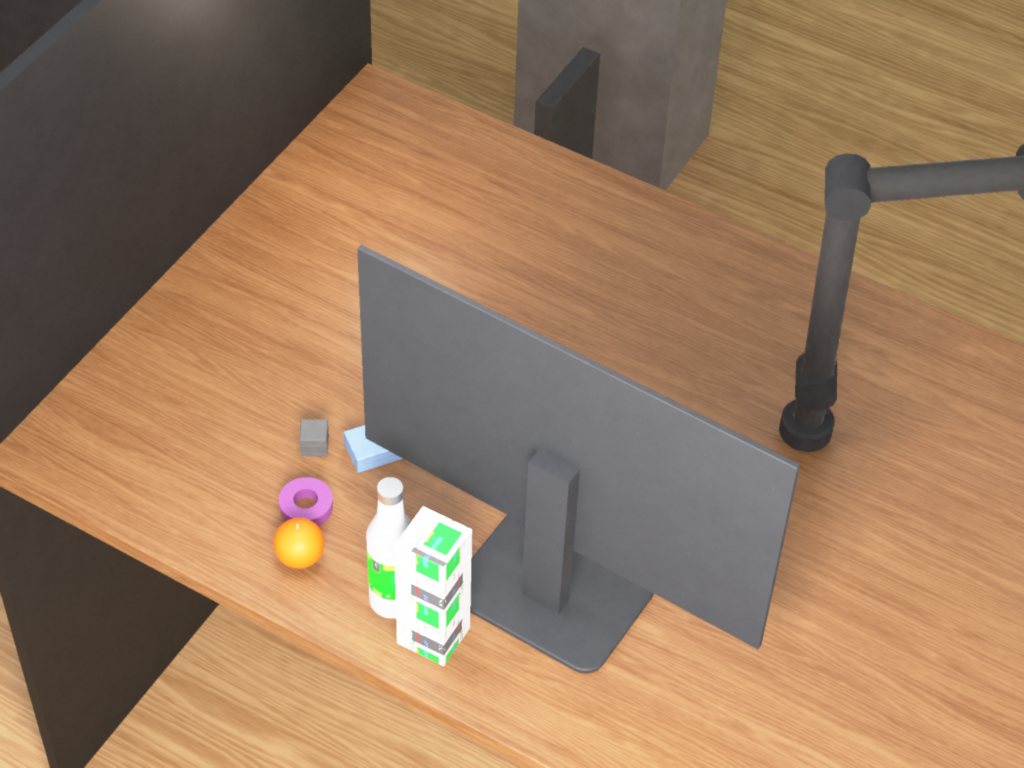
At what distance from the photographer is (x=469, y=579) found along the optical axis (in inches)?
99.97

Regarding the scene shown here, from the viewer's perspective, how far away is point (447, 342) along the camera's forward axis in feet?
7.944

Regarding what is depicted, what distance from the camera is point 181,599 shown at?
351.2 centimetres

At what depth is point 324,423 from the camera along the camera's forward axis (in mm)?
2782

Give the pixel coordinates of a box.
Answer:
[433,585]

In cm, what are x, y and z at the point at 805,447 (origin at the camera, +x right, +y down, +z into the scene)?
(39.0, 8.4, 280.7)

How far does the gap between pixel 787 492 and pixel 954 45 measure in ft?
8.660

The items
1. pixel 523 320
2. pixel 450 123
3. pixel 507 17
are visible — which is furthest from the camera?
pixel 507 17

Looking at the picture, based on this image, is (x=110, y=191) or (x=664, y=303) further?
(x=664, y=303)

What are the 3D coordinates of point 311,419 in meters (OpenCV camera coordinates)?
(-0.264, 0.047, 2.786)

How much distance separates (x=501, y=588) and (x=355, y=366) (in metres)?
0.420

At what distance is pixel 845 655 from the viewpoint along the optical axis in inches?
102.97

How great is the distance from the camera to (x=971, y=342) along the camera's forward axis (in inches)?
116.19

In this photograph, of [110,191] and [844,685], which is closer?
[844,685]

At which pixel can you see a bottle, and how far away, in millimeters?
[384, 546], 2522 millimeters

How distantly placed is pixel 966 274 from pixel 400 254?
1589 millimetres

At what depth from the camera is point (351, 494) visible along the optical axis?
2.753 meters

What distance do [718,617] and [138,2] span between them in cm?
104.5

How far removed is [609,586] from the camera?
8.726 feet
